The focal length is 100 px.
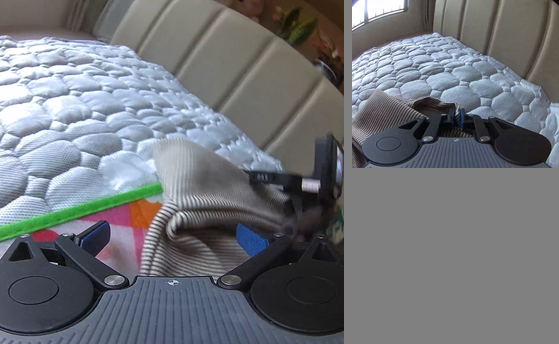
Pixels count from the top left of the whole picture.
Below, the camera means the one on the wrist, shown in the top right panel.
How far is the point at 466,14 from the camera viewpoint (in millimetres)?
361

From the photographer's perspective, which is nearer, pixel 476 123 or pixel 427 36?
pixel 476 123

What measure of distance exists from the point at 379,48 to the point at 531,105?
0.772 meters

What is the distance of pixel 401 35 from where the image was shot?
3.607 ft

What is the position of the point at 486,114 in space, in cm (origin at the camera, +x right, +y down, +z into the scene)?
(5.6, 5.0, 17.4)

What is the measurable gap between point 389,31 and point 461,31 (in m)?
1.224

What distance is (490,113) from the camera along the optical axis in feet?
0.573

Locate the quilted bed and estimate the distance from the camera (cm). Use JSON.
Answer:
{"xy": [442, 72], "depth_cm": 26.1}

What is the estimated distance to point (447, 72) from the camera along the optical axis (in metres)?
0.260

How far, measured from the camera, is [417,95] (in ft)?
0.652

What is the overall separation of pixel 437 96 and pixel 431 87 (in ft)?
0.114

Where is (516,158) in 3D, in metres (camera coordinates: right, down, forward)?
(0.032, 0.038, 0.033)

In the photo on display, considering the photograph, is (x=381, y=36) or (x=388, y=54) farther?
(x=381, y=36)

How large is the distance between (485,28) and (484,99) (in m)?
0.294

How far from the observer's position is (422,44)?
16.39 inches

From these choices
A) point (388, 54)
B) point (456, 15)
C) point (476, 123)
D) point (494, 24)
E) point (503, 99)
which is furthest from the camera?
point (456, 15)

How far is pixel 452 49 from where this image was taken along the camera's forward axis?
1.249ft

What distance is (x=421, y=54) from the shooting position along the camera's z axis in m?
0.338
